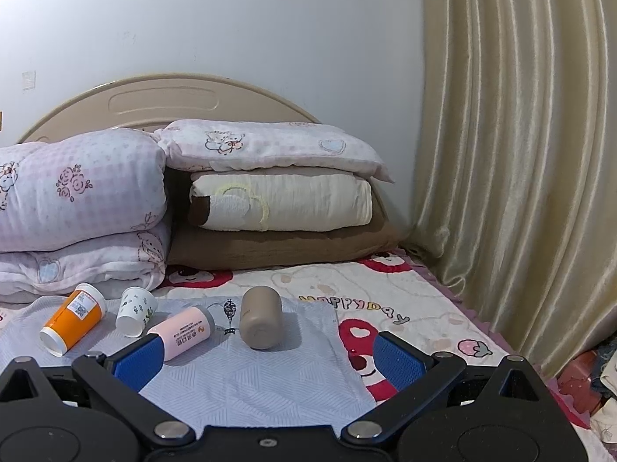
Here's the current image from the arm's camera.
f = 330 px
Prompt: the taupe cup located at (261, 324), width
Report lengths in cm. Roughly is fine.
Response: Somewhere near 8 cm.

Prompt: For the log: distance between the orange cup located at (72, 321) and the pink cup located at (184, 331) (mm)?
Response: Approximately 212 mm.

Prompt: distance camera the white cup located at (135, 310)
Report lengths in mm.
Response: 562 mm.

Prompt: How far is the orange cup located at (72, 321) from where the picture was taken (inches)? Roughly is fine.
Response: The orange cup located at (72, 321) sits about 20 in away.

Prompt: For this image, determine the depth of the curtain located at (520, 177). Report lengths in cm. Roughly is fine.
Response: It's 73 cm away.

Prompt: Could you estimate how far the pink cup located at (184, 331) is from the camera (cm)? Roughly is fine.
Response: Its depth is about 52 cm.

